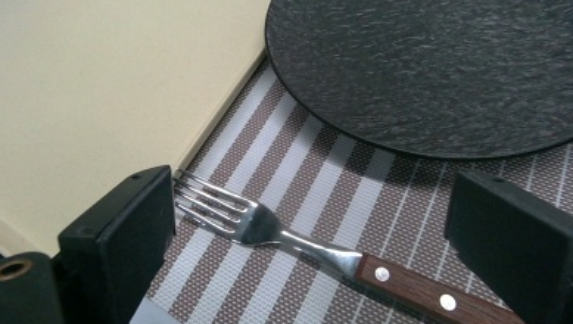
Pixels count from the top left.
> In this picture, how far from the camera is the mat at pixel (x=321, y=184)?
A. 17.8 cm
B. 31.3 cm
A
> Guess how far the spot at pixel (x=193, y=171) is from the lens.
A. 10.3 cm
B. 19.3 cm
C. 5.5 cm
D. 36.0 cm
B
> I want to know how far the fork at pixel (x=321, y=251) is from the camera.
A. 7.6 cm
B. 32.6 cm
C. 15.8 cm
C
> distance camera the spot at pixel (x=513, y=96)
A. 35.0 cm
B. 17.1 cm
B
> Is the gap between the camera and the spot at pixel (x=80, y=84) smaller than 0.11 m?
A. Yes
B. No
B
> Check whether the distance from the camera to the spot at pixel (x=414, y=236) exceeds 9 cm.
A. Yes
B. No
A
